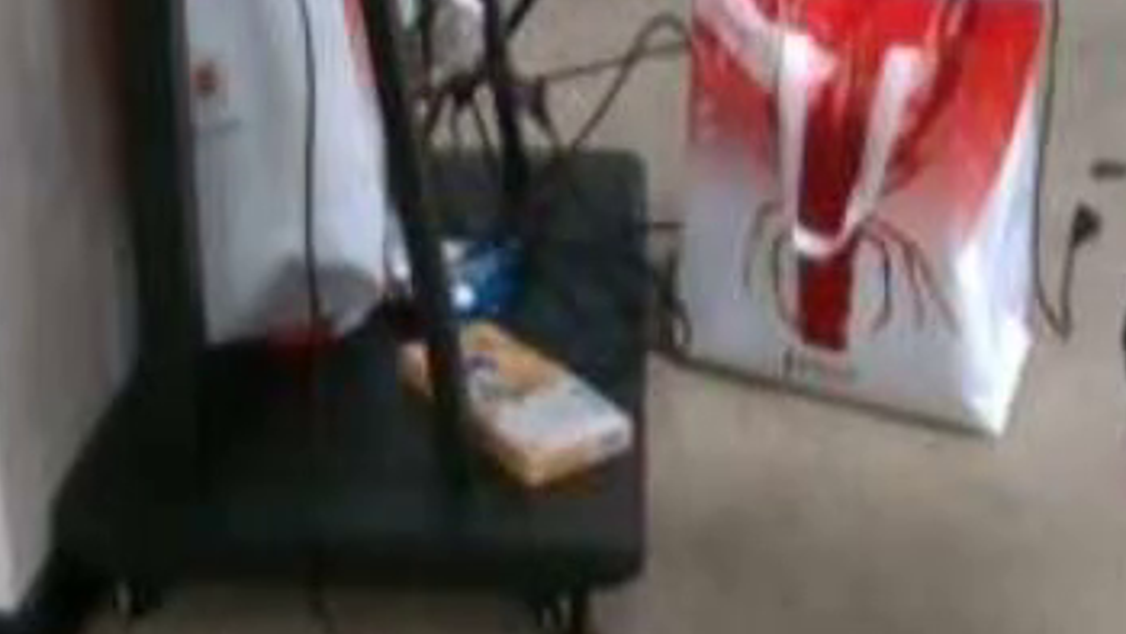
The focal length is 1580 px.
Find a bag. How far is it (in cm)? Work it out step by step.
Location: (863, 65)
Edge pixels: (691, 157), (1035, 177)
Apparent span = √((1035 - 691)² + (177 - 157)²) = 345 px
Real span ≈ 26.9 cm
Distance = focal length · real span / apparent span = 1580 · 26.9 / 345 = 123.2 cm
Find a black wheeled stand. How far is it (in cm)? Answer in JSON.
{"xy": [242, 458], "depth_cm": 112.8}
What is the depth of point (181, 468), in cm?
110.9
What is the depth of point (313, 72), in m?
1.144
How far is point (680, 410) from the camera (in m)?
1.326
